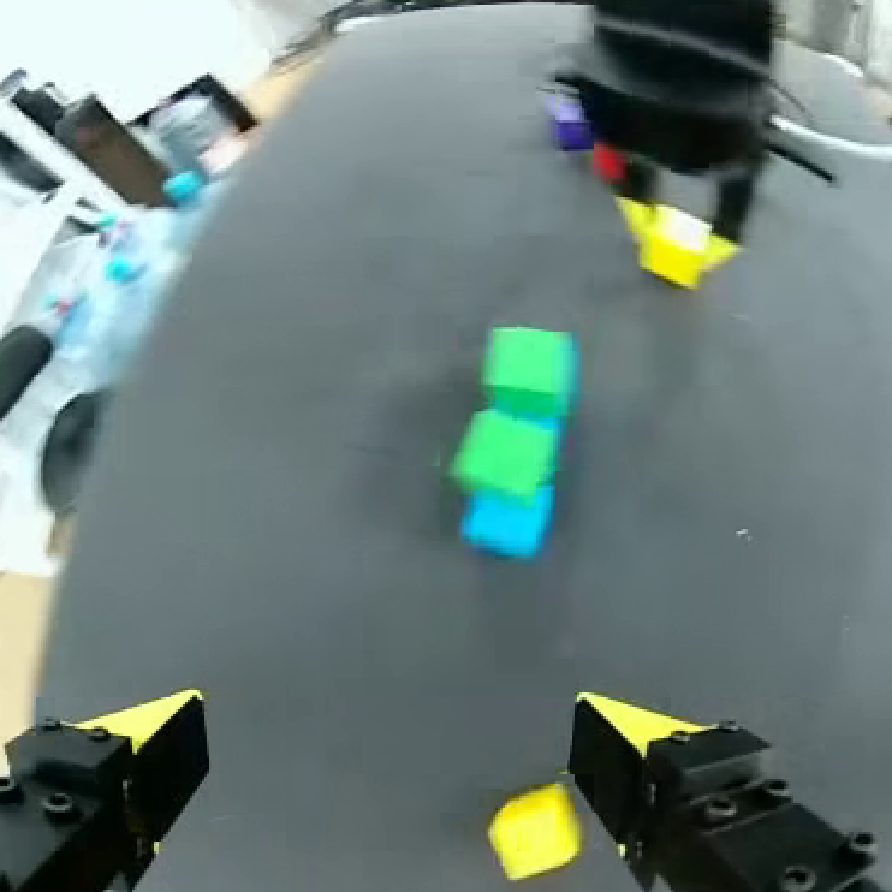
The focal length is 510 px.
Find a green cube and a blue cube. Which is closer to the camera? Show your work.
Green cube: pixel (503, 455), depth: about 19.7 cm
Blue cube: pixel (503, 527), depth: about 22.0 cm
Comparison: 19.7 < 22.0
Closer: green cube
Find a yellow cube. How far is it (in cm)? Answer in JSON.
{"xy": [537, 835], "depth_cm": 18.3}
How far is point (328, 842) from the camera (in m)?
0.242
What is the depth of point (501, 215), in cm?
29.3
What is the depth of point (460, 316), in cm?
28.5
